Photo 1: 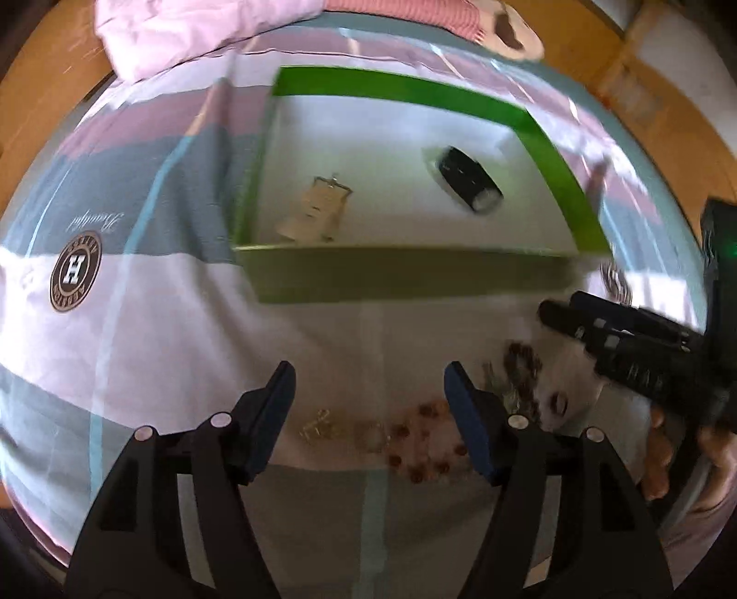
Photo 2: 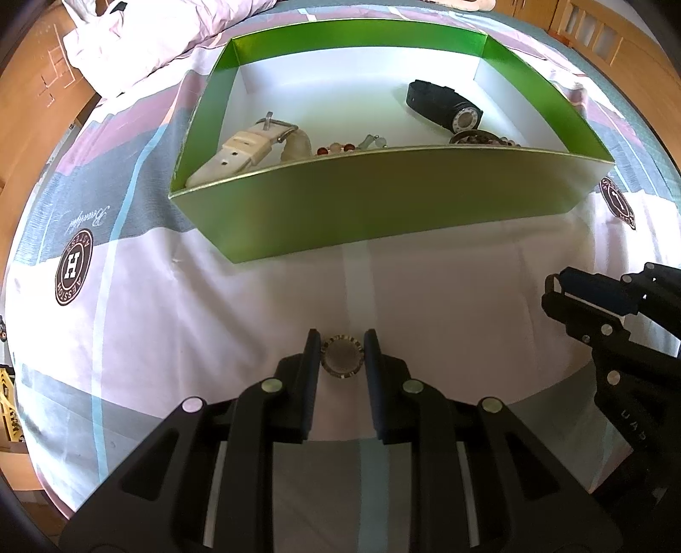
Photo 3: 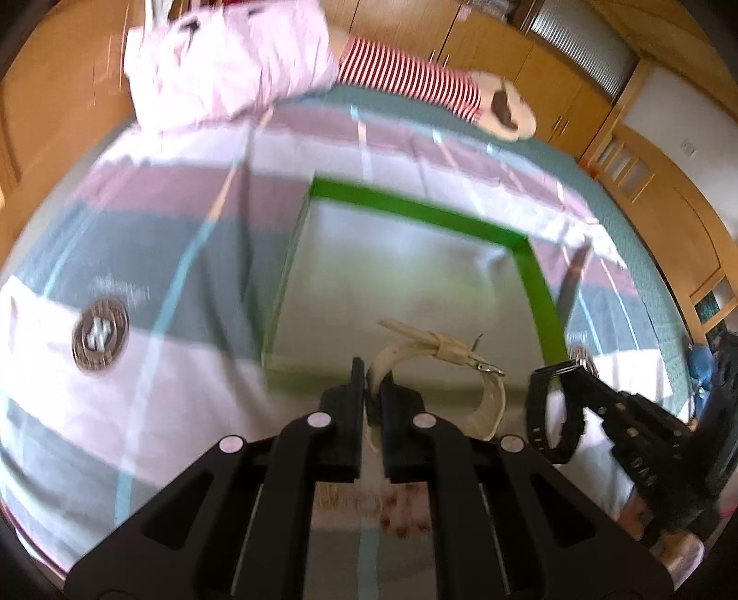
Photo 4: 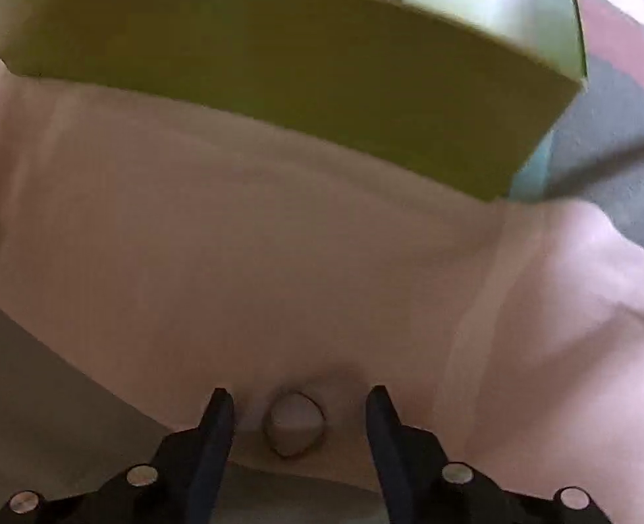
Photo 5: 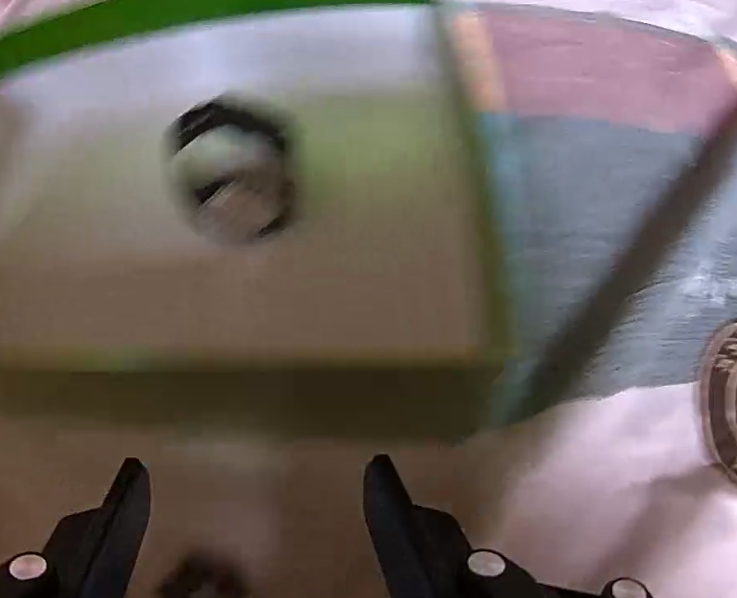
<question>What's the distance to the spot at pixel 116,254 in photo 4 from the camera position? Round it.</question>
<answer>The camera is 0.14 m from the spot at pixel 116,254 in photo 4.</answer>
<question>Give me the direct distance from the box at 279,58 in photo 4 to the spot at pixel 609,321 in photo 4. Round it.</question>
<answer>I get 0.16 m.</answer>
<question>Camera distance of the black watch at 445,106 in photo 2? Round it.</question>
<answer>Close to 0.16 m.</answer>
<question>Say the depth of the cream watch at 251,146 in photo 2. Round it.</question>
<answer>The camera is 0.10 m from the cream watch at 251,146 in photo 2.</answer>
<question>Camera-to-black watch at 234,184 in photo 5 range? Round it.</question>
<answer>Around 0.18 m.</answer>
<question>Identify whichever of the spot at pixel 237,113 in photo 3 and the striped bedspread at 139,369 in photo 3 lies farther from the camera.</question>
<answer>the spot at pixel 237,113 in photo 3</answer>
